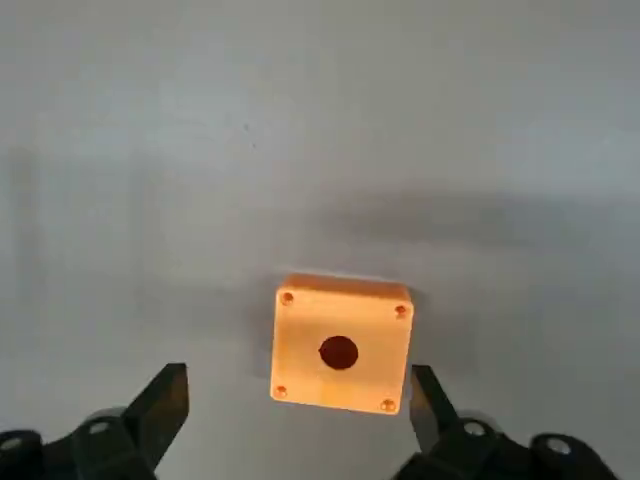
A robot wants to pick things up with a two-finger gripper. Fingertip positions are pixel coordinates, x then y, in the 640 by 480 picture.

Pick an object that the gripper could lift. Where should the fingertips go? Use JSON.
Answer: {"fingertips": [[269, 327], [411, 342]]}

